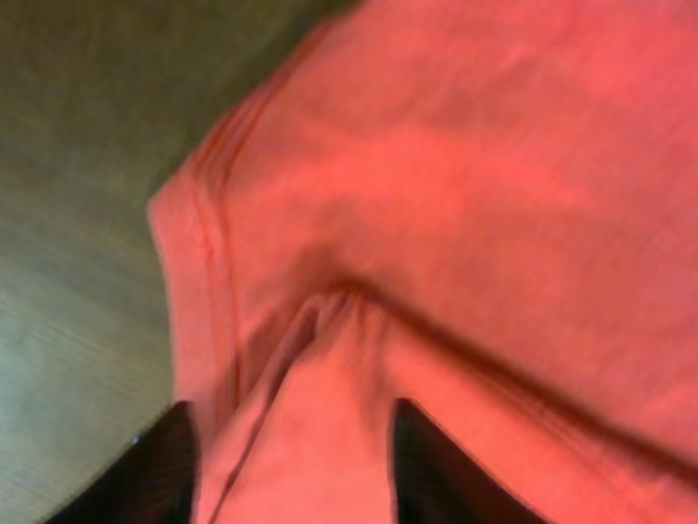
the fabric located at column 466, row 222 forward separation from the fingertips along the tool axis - 7.8cm.
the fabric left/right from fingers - Right: 5.6cm.
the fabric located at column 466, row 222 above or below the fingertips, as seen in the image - Above.
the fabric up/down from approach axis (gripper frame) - Up: 1.0cm.
